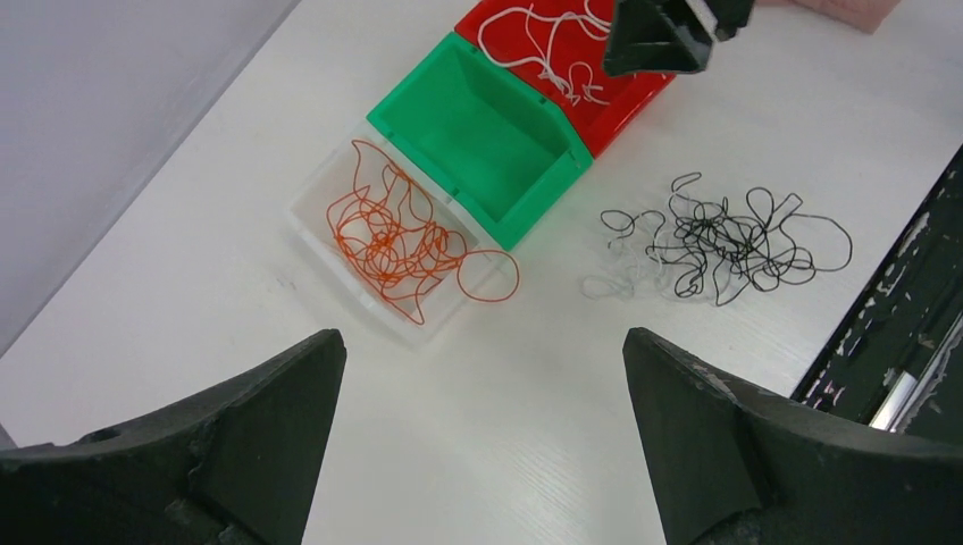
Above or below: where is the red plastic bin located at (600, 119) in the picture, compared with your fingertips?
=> In the picture, the red plastic bin located at (600, 119) is above the fingertips.
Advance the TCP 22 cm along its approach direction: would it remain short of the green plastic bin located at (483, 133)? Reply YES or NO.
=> YES
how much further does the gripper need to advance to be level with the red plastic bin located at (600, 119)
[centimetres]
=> Around 31.5 cm forward.
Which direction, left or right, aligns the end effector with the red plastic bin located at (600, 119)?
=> Looks like right.
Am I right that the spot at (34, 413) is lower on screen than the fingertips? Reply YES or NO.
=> YES.
